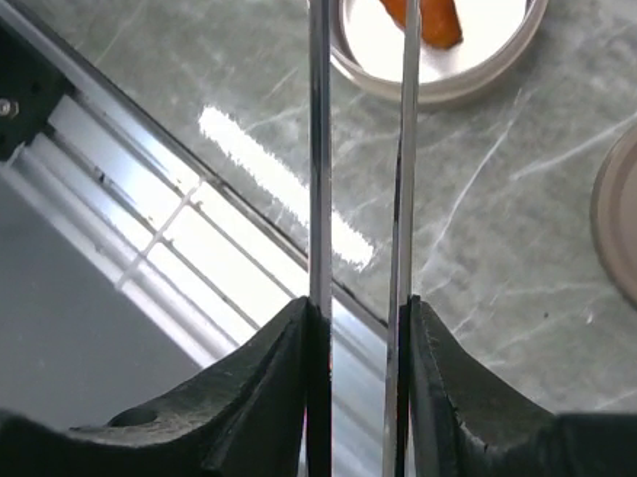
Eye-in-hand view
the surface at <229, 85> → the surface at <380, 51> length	9 centimetres
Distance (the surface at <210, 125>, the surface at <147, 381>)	16 centimetres
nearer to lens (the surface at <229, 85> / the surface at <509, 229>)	the surface at <509, 229>
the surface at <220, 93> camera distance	34 centimetres
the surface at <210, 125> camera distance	35 centimetres
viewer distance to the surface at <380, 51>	31 centimetres
